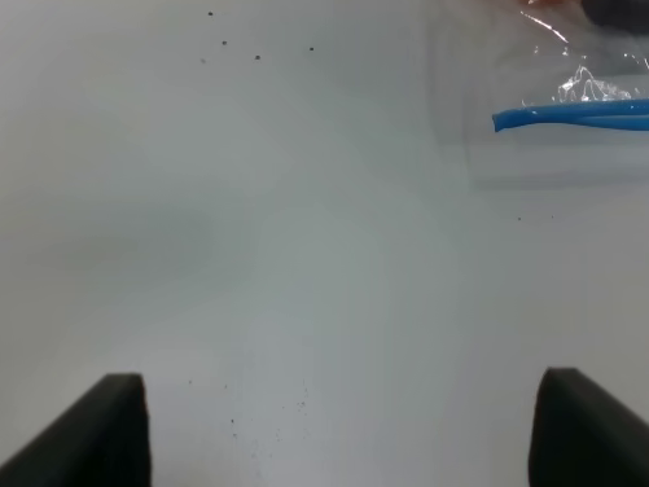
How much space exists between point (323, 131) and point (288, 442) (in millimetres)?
192

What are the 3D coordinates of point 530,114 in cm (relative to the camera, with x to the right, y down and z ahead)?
(12.4, -7.8, 47.8)

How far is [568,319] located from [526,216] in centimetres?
6.5

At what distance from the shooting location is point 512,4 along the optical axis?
0.528 m

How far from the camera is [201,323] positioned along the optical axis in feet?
1.308

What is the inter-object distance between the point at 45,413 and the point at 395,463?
0.165m

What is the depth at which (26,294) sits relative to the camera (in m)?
0.410

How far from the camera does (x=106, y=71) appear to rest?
49.5 centimetres

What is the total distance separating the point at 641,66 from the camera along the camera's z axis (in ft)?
1.643

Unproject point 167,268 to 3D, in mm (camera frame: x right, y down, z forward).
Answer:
(-83, 13, 418)

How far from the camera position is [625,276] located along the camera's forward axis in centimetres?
41.2

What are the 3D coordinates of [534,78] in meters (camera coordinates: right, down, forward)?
(0.131, -0.103, 0.496)

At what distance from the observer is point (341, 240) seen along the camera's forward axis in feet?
1.403

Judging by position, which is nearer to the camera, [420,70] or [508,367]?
[508,367]

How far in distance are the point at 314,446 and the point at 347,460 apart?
1.7cm

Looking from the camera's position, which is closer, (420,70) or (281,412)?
(281,412)

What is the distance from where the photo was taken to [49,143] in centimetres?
46.7

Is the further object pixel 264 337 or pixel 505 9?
pixel 505 9

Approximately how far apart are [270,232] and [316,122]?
85 mm

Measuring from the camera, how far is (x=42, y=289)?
1.350 feet

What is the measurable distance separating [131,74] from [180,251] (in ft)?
0.454
